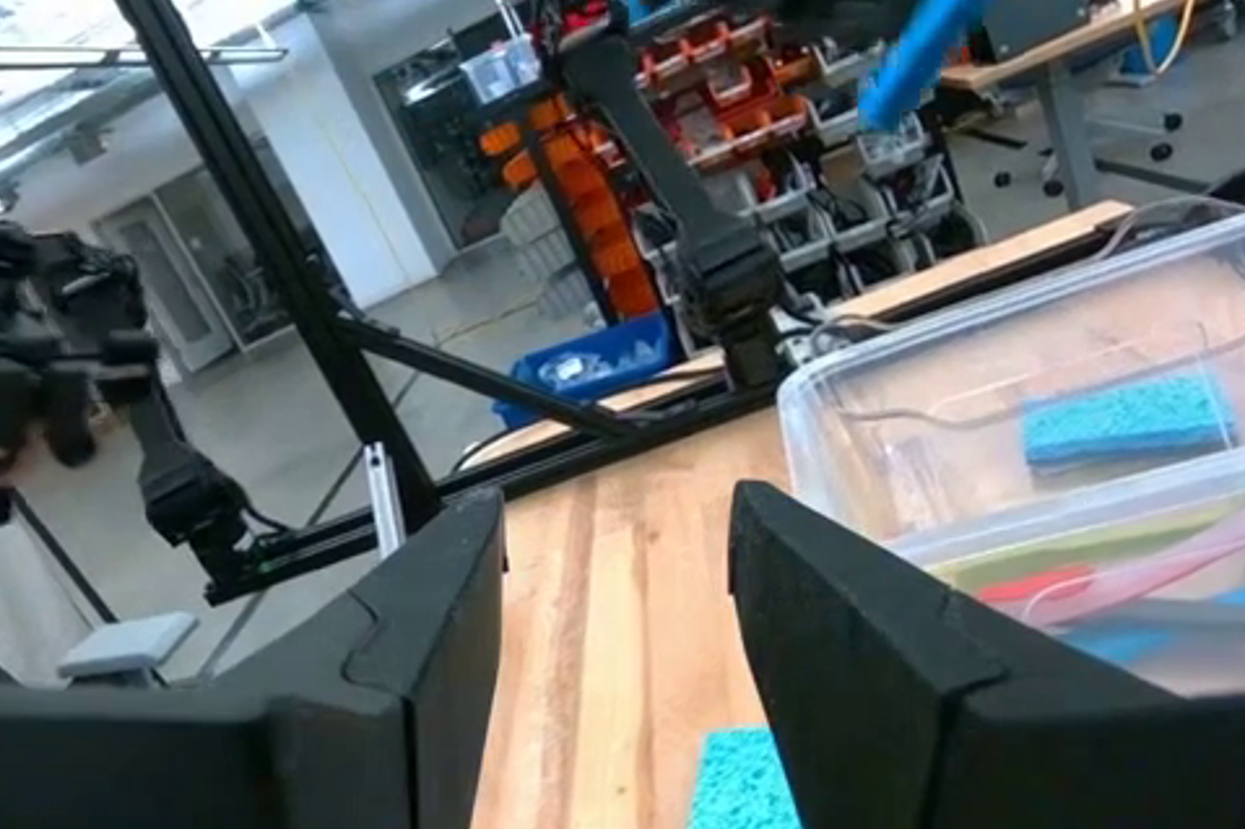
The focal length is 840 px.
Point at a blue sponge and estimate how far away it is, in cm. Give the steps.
Pixel: (1163, 417)
Edge pixels: (1122, 385), (1132, 457)
Size in the image = sqrt((1132 - 1122)^2 + (457 - 385)^2) = 73 px
True size: about 3.8 cm
Depth = focal length * true size / size in the image = 840 * 3.8 / 73 = 43.7 cm
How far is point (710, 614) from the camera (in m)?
0.541
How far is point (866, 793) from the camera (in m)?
0.071
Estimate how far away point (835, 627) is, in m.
0.075
